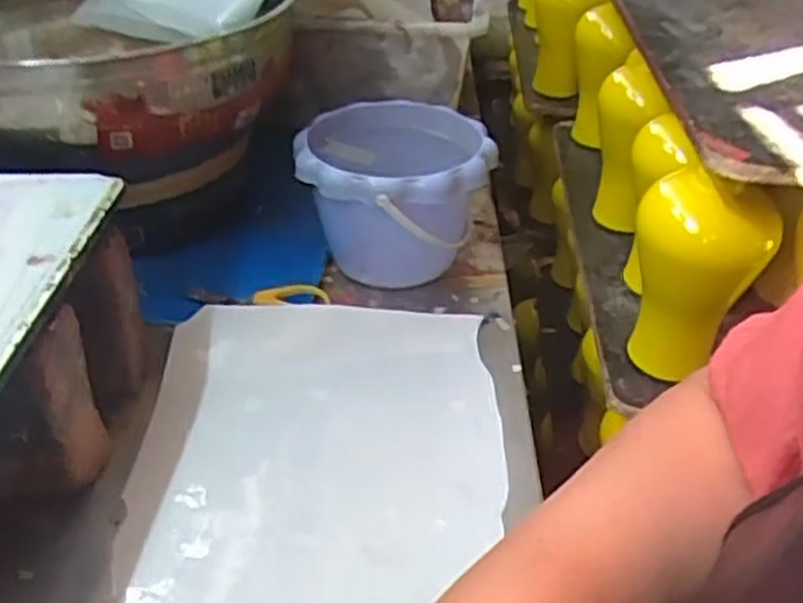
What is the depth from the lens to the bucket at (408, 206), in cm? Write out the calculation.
Opposite edges: (294, 165), (497, 165)
Physical size parallel to the image plane ≈ 17.5 cm
Size in the image = 497 - 294 = 203 px
Focal length ≈ 790 px
Depth = focal length × physical size / size in the image = 790 × 17.5 / 203 = 68.1 cm
